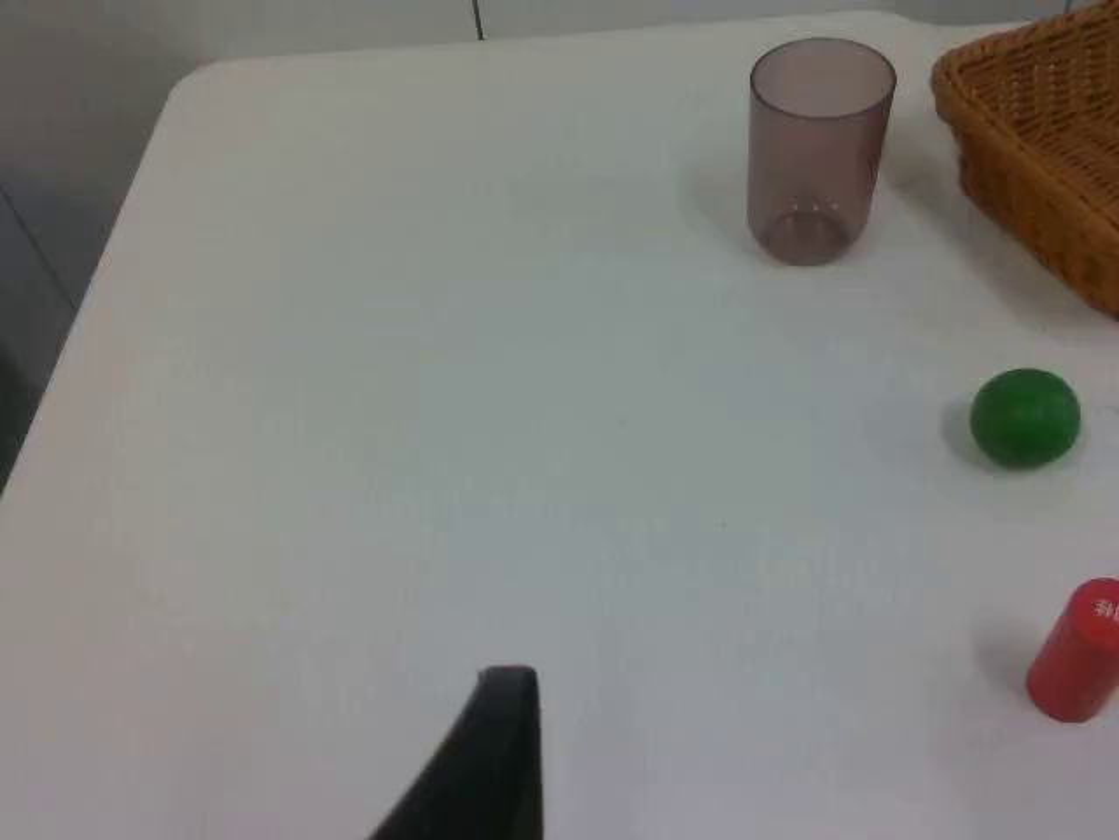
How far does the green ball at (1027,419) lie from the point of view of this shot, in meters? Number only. 0.453
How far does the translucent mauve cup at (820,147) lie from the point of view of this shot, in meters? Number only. 0.515
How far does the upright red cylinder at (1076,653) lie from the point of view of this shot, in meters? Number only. 0.368
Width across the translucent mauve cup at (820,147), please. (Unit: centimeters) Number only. 6.4
